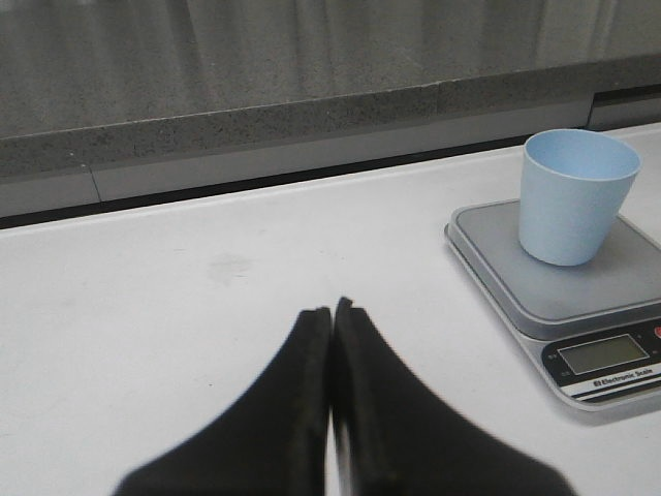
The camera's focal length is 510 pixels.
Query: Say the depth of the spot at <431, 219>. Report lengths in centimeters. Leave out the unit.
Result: 50.9
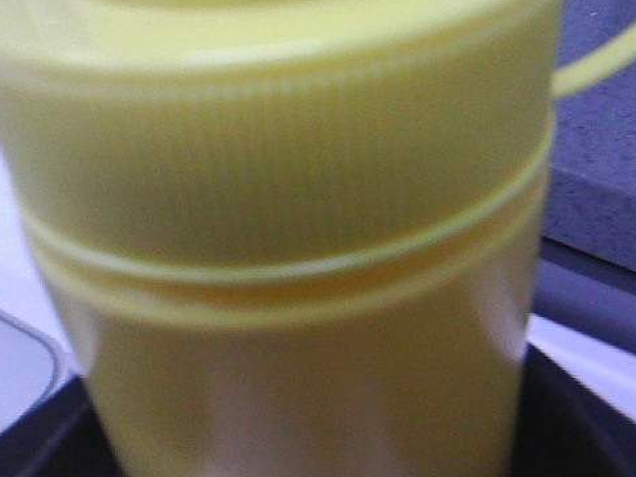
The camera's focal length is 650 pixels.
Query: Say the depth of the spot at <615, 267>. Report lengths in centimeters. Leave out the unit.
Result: 33.9
